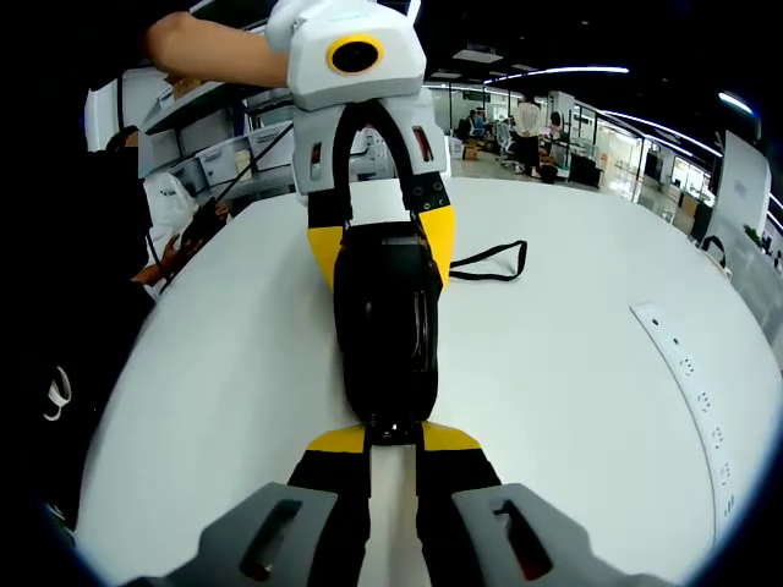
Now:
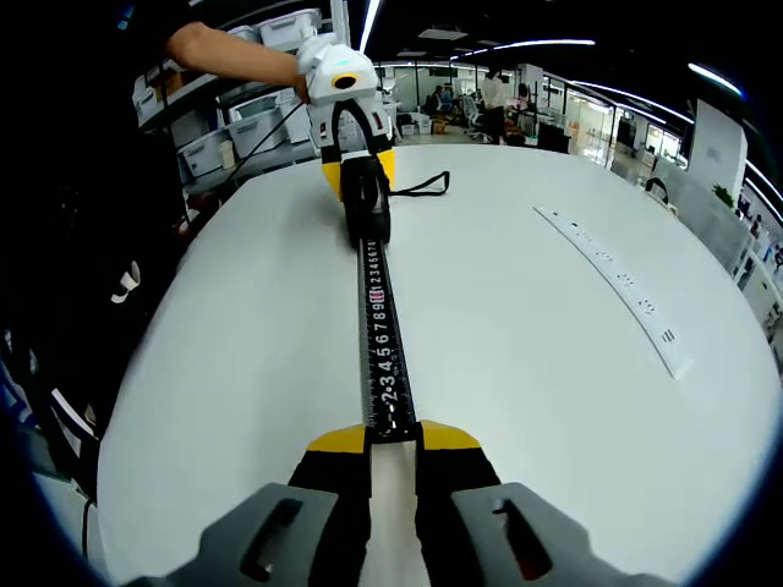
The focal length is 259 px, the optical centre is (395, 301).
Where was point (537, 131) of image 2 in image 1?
[569, 162]
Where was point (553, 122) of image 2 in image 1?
[585, 154]
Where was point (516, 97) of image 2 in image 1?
[549, 125]
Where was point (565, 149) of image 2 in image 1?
[596, 183]
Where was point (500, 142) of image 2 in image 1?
[533, 173]
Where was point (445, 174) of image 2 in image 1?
[519, 245]
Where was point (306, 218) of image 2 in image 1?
[295, 302]
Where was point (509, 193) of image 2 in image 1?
[597, 279]
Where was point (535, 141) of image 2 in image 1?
[566, 173]
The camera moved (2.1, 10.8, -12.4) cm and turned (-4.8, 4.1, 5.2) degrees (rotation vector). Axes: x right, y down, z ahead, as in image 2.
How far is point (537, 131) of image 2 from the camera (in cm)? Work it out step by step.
Match in image 1: (569, 162)
Lens distortion: too large to triangulate
Depth by eye: about 338.5 cm
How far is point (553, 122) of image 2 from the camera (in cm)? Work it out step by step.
Match in image 1: (585, 154)
Lens distortion: too large to triangulate
Depth by eye: about 342.7 cm
